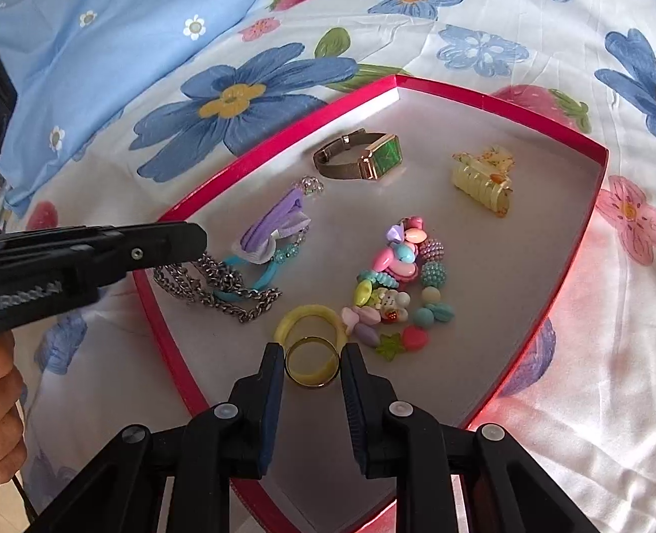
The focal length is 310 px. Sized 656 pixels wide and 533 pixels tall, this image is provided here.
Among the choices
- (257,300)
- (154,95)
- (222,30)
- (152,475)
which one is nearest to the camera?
(152,475)

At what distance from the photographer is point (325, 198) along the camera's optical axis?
203 millimetres

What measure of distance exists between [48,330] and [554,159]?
0.384 meters

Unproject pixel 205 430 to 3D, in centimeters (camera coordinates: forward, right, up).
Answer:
(6.7, -3.1, -4.2)

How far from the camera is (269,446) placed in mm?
75

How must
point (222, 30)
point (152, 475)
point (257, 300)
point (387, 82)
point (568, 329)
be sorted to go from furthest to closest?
1. point (222, 30)
2. point (387, 82)
3. point (257, 300)
4. point (568, 329)
5. point (152, 475)

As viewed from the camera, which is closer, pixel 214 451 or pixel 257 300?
pixel 214 451

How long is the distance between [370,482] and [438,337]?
0.228ft

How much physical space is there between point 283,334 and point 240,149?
0.180m

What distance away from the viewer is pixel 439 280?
140 mm

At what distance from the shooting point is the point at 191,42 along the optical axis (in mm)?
415

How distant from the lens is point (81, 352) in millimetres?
129

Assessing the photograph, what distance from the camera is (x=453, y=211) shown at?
17.3cm

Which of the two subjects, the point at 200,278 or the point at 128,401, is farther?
the point at 200,278

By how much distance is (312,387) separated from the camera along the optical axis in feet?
0.420

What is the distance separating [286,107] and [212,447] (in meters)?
0.292

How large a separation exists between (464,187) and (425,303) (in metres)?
0.085

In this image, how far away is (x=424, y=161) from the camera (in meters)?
0.205

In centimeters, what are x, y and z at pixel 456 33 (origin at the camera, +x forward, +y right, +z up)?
(27.8, 16.5, 28.8)

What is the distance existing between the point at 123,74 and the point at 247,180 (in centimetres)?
41.7

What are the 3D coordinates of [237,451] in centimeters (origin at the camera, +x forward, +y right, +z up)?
(6.6, -2.2, -4.7)

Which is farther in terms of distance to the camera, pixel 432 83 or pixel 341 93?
pixel 341 93

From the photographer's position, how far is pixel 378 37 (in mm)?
318
